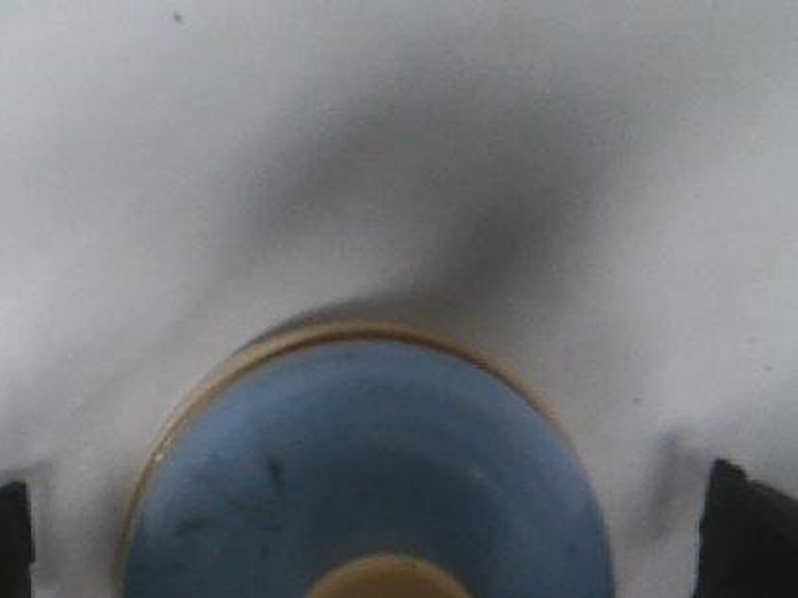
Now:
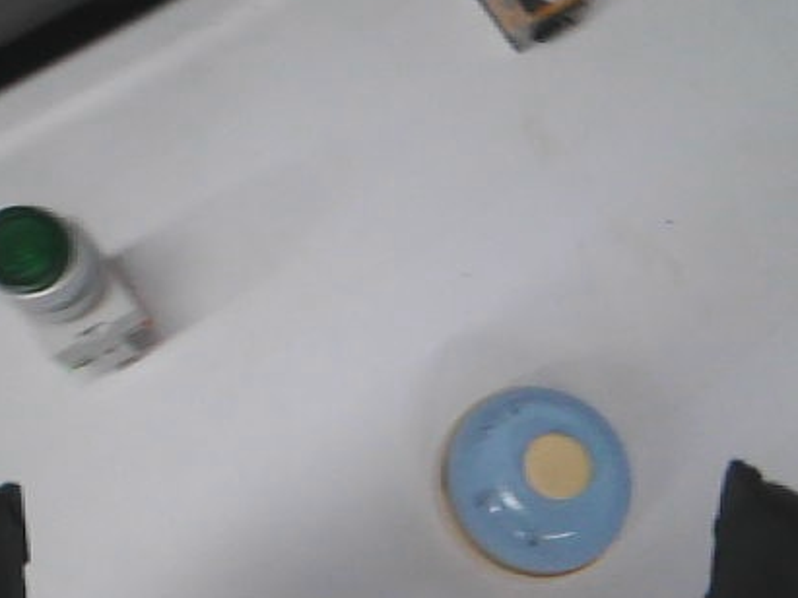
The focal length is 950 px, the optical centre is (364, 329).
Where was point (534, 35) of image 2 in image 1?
out of view
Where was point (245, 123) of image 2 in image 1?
out of view
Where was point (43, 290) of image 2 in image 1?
out of view
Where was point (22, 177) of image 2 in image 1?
out of view
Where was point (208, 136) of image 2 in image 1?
out of view
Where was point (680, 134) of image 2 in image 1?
out of view
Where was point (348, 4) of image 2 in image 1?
out of view
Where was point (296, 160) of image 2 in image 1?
out of view
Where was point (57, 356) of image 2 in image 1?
out of view
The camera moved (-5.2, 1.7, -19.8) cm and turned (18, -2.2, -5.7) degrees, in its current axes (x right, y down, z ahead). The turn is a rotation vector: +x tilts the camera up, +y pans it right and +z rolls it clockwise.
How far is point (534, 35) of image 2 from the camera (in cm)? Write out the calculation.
Match in image 1: out of view, so can't triangulate
Estimated depth ~ 35.7 cm
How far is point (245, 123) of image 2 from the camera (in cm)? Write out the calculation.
Match in image 1: out of view, so can't triangulate
Estimated depth ~ 34.9 cm
